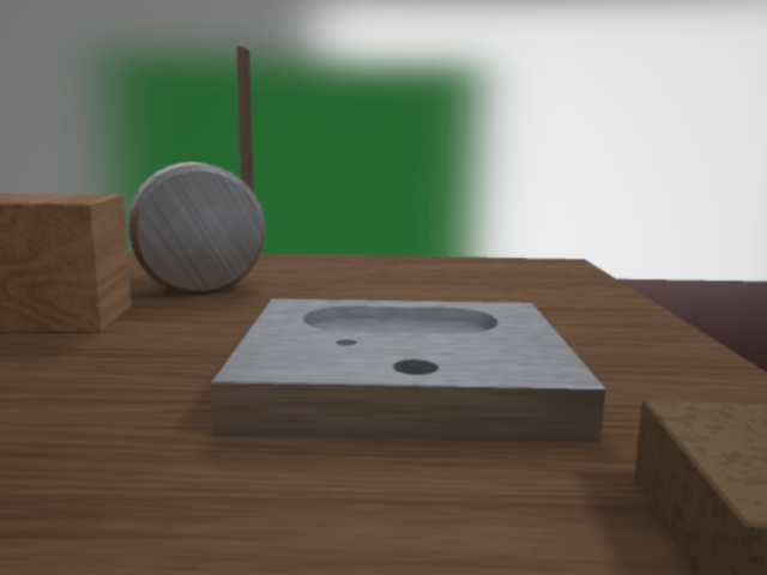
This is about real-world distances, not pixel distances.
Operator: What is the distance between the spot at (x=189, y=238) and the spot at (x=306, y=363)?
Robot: Around 20.7 centimeters.
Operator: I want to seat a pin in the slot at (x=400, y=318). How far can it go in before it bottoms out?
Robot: Around 0.6 centimeters.
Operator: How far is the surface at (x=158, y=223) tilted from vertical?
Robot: Around 0 deg.
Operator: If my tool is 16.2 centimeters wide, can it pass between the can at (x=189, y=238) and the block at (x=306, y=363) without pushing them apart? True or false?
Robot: False.
